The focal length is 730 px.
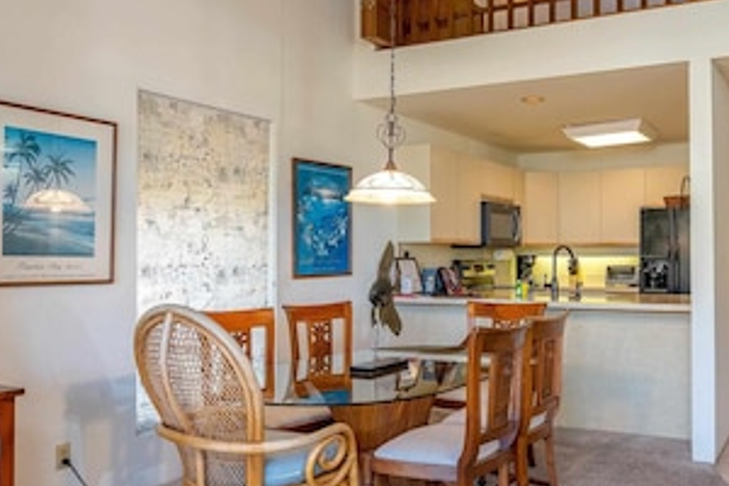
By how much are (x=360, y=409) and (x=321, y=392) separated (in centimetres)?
21

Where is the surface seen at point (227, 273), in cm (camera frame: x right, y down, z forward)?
(-76, 17, 434)

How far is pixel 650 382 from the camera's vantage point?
4.54 metres

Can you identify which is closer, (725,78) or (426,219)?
(725,78)

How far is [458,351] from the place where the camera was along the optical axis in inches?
152

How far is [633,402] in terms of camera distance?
181 inches

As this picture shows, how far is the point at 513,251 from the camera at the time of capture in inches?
296

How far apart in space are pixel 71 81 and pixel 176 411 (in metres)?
1.77

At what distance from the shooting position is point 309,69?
4823 millimetres

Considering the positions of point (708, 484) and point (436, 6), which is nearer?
point (708, 484)

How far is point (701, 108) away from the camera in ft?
12.8

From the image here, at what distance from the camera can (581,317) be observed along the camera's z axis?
4787mm

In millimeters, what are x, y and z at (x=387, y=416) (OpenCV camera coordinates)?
(106, 694, 2932)

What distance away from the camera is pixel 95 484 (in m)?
3.64

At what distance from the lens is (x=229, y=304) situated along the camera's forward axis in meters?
4.36

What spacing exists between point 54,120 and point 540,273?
541 centimetres

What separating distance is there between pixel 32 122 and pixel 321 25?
2135mm

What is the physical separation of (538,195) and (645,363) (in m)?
3.05

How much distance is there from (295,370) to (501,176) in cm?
373

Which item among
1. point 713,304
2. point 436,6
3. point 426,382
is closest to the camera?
point 426,382

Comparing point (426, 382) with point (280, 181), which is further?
point (280, 181)

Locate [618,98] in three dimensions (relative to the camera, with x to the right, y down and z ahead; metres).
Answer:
(1.82, -1.03, 4.99)

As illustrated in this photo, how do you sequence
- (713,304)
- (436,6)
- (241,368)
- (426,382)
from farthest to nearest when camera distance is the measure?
(436,6) > (713,304) > (426,382) > (241,368)
